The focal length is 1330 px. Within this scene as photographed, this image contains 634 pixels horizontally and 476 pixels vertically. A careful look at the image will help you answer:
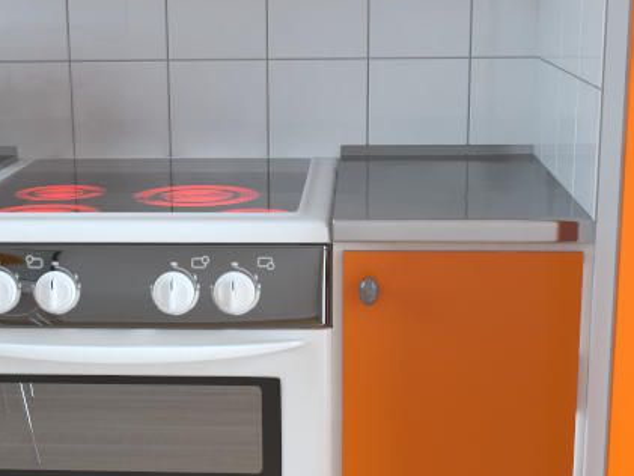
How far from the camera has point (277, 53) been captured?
2.50m

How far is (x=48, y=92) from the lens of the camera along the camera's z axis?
8.30ft

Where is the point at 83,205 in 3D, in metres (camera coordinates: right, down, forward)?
(-0.35, -0.05, 2.00)

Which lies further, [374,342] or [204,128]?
[204,128]

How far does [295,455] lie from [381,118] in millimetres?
802

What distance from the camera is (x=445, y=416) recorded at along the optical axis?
193 centimetres

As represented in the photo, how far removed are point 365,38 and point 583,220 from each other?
76cm

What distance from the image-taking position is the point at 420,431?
1.93m

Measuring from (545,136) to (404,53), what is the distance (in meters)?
0.32

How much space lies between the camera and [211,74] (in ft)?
8.24

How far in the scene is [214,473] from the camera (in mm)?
1962

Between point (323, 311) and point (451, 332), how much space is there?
7.2 inches

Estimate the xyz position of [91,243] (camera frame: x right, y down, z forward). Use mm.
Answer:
(-325, 8, 1906)

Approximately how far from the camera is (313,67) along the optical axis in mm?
2505

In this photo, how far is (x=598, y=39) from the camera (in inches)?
72.7

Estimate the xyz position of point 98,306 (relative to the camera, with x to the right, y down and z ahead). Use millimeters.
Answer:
(-313, 98, 1897)

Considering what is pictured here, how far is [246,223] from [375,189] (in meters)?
0.31

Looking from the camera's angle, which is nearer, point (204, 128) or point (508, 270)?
point (508, 270)

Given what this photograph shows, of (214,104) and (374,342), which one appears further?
(214,104)

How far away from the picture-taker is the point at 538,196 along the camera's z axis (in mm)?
2048

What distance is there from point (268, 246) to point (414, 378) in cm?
28
